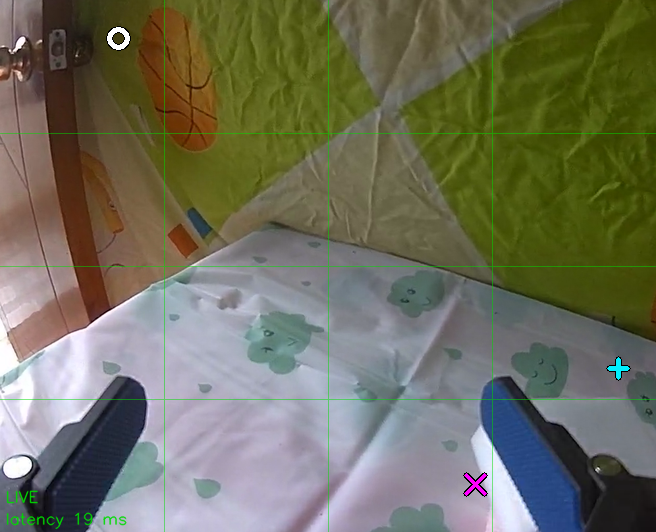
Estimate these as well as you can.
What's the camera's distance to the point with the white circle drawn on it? 405 mm
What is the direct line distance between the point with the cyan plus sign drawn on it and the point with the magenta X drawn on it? 175 mm
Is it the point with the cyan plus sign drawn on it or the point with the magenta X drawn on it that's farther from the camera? the point with the cyan plus sign drawn on it
